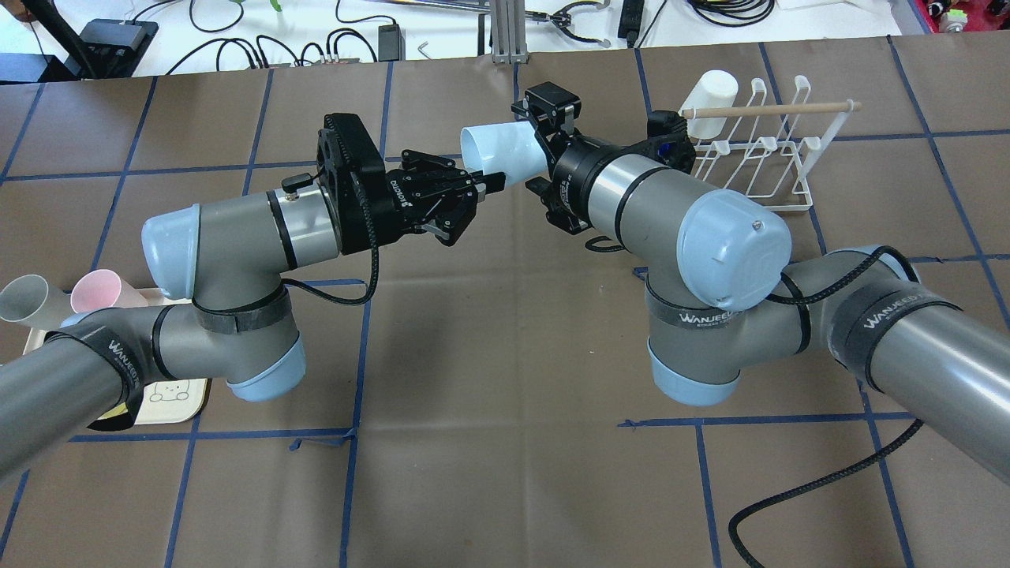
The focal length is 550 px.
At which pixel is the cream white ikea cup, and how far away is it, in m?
(716, 88), 0.817 m
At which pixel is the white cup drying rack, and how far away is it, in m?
(797, 167), 0.923 m
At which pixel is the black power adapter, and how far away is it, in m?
(630, 16), 1.191 m
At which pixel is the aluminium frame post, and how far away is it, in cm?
(510, 47), 103.6 cm
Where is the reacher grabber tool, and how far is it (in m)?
(560, 16), 1.210 m
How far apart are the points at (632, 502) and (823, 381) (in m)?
0.329
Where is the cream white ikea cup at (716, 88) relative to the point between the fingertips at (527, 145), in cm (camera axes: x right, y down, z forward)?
28.6, -13.3, 19.6
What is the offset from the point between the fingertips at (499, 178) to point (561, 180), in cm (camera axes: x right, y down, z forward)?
5.7, 1.9, -9.4
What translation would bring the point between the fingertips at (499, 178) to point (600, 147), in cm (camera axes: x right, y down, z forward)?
9.0, -0.6, -11.0
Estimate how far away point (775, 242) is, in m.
0.369
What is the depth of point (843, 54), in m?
1.038
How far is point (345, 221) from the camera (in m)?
0.501
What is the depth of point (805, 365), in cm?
80.1
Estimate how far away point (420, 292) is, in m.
0.879
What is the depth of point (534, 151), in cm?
60.4
